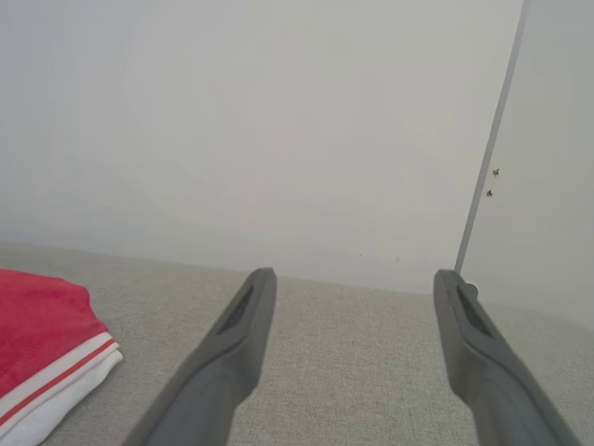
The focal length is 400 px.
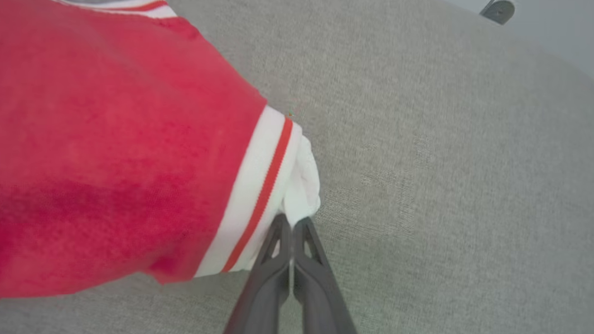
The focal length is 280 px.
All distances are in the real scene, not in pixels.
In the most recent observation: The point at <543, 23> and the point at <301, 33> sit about 19.9 inches from each other.
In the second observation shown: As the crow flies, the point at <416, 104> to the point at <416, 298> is 5.1 inches.
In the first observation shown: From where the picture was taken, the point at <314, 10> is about 21.1 inches away.
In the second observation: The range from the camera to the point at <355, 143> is 7.2 inches.
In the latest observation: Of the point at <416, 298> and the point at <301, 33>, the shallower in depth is the point at <416, 298>.
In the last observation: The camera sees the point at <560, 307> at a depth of 7.0 inches.
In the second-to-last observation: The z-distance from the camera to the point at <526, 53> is 21.7 inches.
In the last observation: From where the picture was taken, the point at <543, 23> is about 18.3 inches away.
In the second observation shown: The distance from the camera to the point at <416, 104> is 8.0 inches.
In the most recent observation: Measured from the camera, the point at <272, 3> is 8.2 inches away.
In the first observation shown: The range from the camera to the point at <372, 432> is 11.0 inches.
